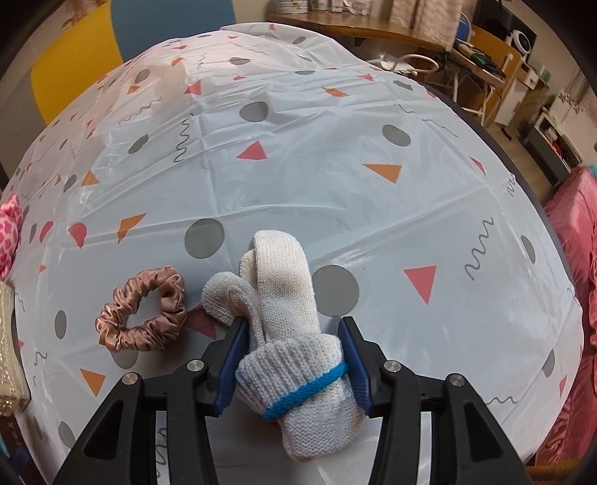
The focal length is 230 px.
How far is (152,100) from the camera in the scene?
209mm

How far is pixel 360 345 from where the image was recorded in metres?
0.089

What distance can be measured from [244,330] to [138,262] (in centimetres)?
10.8

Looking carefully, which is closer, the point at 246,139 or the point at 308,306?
the point at 308,306

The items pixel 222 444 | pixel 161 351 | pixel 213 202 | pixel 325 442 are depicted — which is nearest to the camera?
pixel 325 442

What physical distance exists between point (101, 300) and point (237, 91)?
0.245m

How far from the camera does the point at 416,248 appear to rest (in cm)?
14.2

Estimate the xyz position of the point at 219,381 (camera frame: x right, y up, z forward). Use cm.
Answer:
(-2.6, -4.3, 7.0)

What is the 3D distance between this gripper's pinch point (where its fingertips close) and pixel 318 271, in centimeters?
3.4

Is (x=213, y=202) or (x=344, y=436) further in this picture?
(x=213, y=202)

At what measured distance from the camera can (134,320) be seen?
13.0 cm

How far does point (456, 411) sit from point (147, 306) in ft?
0.578

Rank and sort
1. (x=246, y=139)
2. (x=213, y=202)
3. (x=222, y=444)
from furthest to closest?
(x=246, y=139) → (x=213, y=202) → (x=222, y=444)

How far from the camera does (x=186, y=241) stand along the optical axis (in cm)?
14.9

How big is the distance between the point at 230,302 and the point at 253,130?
15.8 cm

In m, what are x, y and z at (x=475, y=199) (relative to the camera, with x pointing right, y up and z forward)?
(0.168, 0.056, 0.156)

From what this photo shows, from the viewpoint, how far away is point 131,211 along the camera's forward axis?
0.529 feet

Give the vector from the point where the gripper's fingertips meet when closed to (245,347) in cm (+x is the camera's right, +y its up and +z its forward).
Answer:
(-2.3, -0.4, -3.0)

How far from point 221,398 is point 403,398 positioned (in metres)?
0.061

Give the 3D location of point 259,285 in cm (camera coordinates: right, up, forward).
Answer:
(-1.7, -1.2, 11.1)

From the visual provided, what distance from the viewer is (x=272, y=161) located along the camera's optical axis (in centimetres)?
17.1

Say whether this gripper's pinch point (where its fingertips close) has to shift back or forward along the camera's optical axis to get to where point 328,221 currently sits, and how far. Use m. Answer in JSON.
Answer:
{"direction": "forward", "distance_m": 0.022}

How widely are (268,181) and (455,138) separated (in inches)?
8.77

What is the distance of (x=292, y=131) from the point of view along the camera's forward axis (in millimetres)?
183

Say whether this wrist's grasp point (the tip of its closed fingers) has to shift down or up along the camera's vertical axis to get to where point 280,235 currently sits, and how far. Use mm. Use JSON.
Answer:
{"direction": "up", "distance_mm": 50}

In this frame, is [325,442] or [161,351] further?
[161,351]

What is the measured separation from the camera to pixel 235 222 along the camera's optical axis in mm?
153
